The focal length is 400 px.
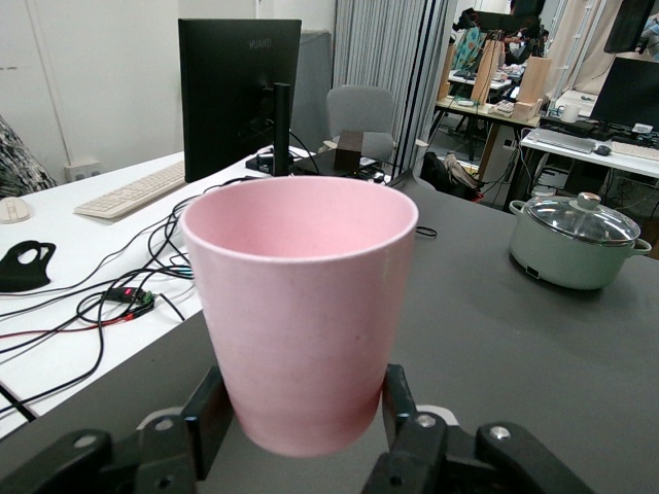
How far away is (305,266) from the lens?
8.6cm

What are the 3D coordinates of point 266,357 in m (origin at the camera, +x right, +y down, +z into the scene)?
(-0.017, 0.027, 0.101)

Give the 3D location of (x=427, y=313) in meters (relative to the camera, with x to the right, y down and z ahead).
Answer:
(0.188, 0.123, 0.790)

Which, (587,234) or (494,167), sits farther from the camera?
(494,167)

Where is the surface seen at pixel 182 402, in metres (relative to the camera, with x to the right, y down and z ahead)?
(-0.215, 0.218, 0.569)

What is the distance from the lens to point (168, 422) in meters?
0.114

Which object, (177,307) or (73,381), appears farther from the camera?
(177,307)

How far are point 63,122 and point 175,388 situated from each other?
6.445ft

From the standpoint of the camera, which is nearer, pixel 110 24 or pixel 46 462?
pixel 46 462

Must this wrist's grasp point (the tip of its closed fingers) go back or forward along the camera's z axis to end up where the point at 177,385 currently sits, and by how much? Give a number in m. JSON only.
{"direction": "forward", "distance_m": 0.429}

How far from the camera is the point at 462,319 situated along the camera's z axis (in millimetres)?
782

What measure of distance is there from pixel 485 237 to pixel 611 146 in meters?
1.461

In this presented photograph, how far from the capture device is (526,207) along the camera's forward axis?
94.3 centimetres

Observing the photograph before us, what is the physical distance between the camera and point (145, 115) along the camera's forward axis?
2356mm

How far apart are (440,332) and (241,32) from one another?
2.471 feet

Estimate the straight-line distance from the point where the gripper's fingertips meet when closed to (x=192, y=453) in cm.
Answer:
6.6

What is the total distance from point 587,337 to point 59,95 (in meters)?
2.350

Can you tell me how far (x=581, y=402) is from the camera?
63.5 cm

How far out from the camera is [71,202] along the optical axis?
1.041 metres

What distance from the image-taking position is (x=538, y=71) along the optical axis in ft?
7.537

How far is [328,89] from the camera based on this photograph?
2.433 m

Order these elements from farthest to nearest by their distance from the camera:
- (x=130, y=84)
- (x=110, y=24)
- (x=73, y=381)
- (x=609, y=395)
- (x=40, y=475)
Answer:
1. (x=130, y=84)
2. (x=110, y=24)
3. (x=609, y=395)
4. (x=73, y=381)
5. (x=40, y=475)

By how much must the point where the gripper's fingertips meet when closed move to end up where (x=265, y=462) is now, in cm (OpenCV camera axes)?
(-7.7, 20.9, 34.4)

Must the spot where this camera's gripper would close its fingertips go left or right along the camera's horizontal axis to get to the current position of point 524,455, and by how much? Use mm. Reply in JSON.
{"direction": "right", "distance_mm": 57}

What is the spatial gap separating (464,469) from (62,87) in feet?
7.941

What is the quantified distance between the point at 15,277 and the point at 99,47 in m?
1.766

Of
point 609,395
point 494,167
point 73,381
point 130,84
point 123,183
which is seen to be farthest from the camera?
point 494,167
